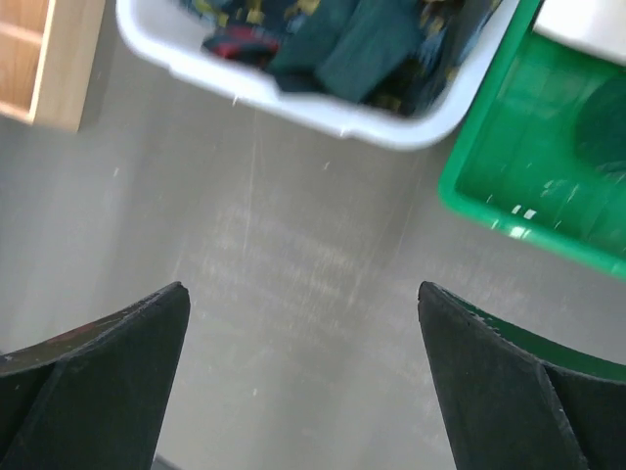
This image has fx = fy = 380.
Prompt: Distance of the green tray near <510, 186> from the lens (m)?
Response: Close to 0.313 meters.

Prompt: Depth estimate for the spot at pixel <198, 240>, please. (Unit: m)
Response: Roughly 0.398 meters from the viewpoint.

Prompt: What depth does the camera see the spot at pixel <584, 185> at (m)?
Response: That's 0.298 meters.

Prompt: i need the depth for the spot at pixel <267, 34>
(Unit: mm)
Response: I'd say 298 millimeters.

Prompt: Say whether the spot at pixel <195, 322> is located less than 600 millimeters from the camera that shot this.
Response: yes

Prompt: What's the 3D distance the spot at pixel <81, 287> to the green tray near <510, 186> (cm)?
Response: 46.5 centimeters or so.

